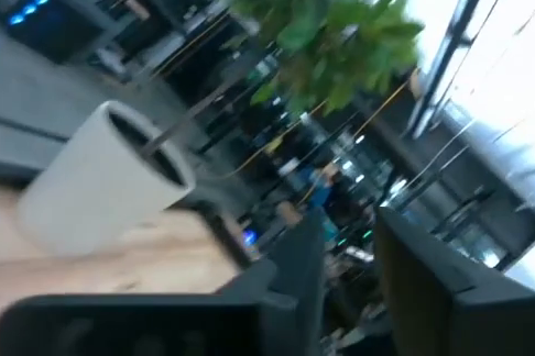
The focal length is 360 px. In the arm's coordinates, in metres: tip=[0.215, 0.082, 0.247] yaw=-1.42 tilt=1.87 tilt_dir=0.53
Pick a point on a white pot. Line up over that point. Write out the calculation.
White pot: at (99, 190)
Where the gripper would land: below the image
Error right in the image ≈ -0.160 m
Error up in the image ≈ 0.243 m
Image right, in the arm's axes = (cos(yaw), sin(yaw)) = (cos(-1.42), sin(-1.42)) = (0.150, -0.989)
Image up, in the arm's axes = (-sin(yaw), cos(yaw)) = (0.989, 0.150)
Move = error right × image right + error up × image up = -0.160 × (0.150, -0.989) + 0.243 × (0.989, 0.150) = (0.216, 0.195) m
Goal = tip + move = (0.215, 0.082) + (0.216, 0.195) = (0.431, 0.277) m
Distance to move = √(0.216² + 0.195²) = 0.291 m
Lined up to begin with (within 0.02 m)? 0.291 ≥ 0.02, so no
